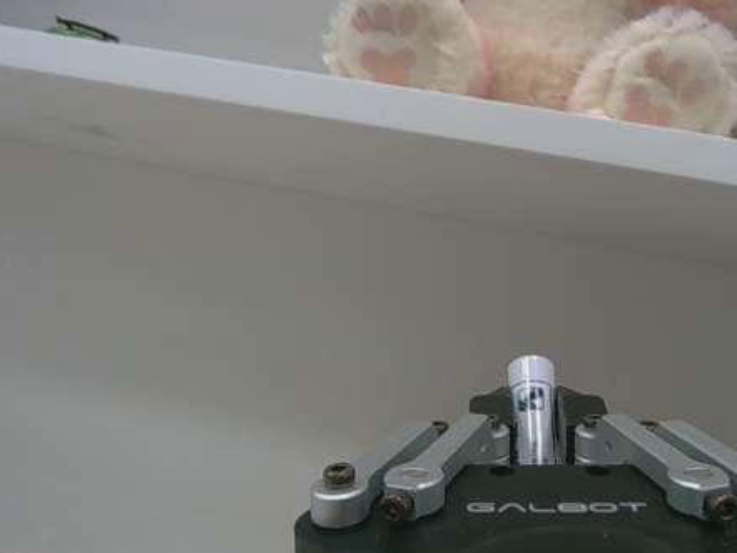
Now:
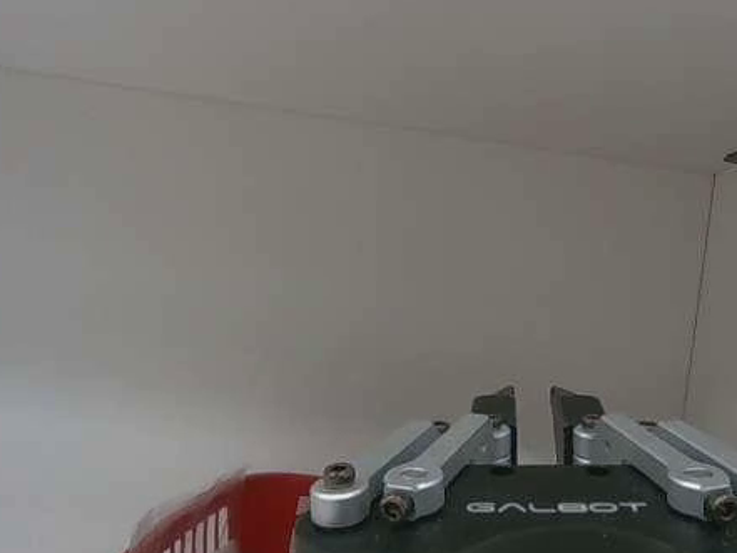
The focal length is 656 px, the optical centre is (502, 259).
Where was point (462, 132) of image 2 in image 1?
[600, 243]
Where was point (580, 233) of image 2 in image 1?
[697, 328]
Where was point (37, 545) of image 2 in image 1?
[263, 552]
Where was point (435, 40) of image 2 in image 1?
[597, 208]
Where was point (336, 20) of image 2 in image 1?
[526, 194]
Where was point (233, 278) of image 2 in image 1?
[414, 353]
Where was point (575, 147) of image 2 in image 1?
[695, 258]
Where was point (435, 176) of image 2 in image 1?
[577, 277]
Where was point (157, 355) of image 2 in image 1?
[355, 411]
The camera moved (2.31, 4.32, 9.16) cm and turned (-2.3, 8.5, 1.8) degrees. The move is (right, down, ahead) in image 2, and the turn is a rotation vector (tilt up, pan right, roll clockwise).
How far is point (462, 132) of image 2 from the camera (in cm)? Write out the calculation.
In image 1: (600, 243)
Lens distortion: small
Without the rotation = (600, 243) rotated by (2.3, -8.5, -1.8) degrees = (501, 215)
Disparity in y = 215 - 132 = 83 px
Pixels from centre = 215 - 259 = -44 px
Depth = (focal length * move down - pixels from centre * move ahead) / disparity = (656 * 4.32 - (-44) * 9.16) / 83 = (2833.92 - (-403.04)) / 83 = 3236.96 / 83 = 39.0 cm
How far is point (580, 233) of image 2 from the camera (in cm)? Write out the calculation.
In image 1: (697, 328)
Lens distortion: small
Without the rotation = (697, 328) rotated by (2.3, -8.5, -1.8) degrees = (596, 295)
Disparity in y = 295 - 233 = 62 px
Pixels from centre = 295 - 259 = 36 px
Depth = (focal length * move down - pixels from centre * move ahead) / disparity = (656 * 4.32 - 36 * 9.16) / 62 = (2833.92 - 329.76) / 62 = 2504.16 / 62 = 40.4 cm
